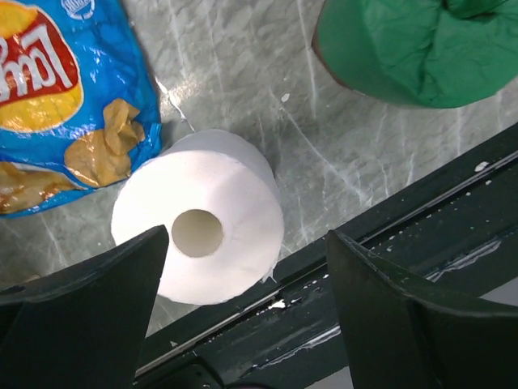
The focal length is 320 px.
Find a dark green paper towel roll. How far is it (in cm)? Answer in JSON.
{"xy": [426, 53], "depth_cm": 16.6}
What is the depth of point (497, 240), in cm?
31.6
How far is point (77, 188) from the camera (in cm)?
28.0
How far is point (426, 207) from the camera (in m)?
0.316
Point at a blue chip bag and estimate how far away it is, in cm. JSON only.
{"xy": [79, 117], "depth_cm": 25.9}
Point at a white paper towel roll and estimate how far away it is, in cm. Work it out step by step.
Position in the image: (211, 190)
Endpoints: (157, 157), (253, 284)
Apparent span = √((253 - 157)² + (284 - 157)²) = 159 px
Physical span ≈ 10.5 cm
Distance from the camera = focal length × physical span / apparent span = 320 × 10.5 / 159 = 21.1 cm
